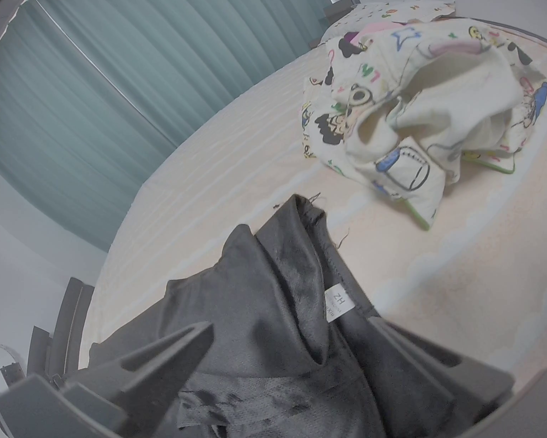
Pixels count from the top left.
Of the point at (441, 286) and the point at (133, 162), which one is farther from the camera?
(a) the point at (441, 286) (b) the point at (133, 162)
b
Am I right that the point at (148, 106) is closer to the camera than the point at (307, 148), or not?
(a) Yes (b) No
b
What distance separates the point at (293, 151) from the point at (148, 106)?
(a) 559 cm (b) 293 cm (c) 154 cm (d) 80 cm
c
